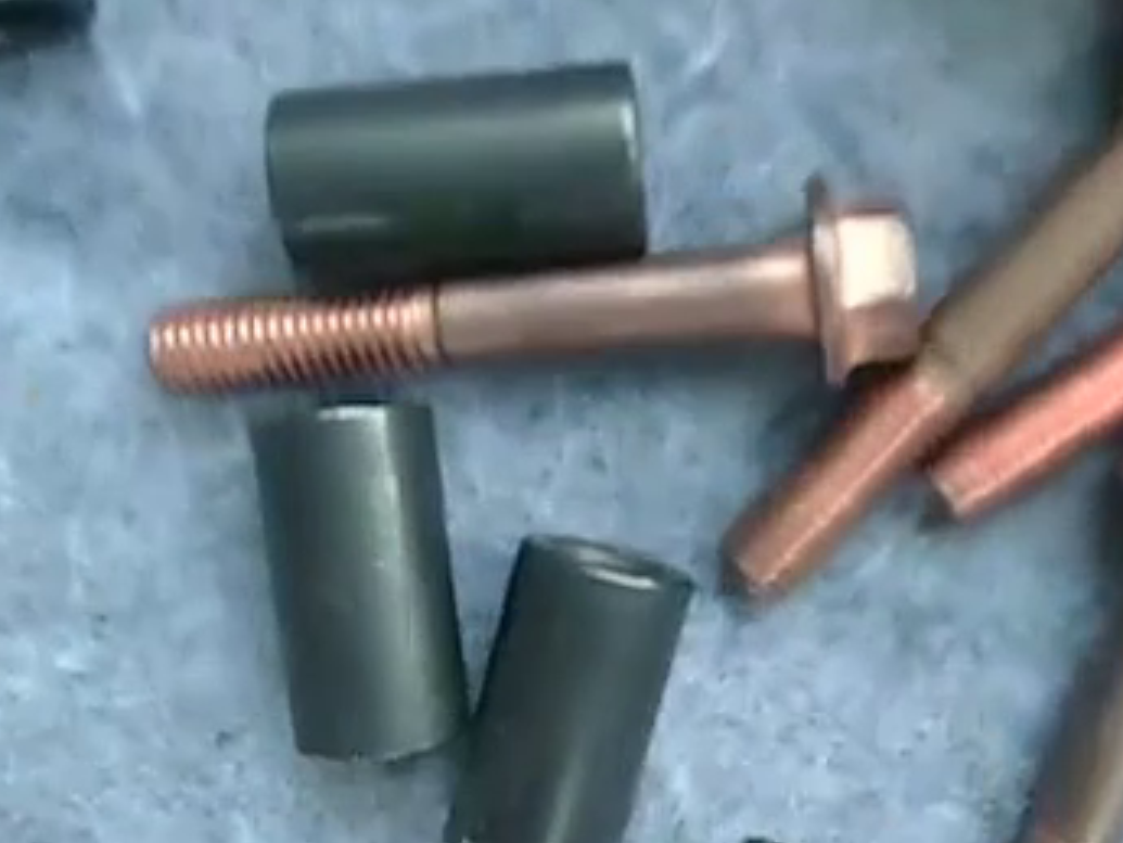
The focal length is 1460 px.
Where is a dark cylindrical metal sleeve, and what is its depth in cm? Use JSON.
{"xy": [590, 610], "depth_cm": 13.8}
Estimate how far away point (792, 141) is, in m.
0.146
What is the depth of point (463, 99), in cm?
13.2
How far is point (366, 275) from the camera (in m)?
0.140
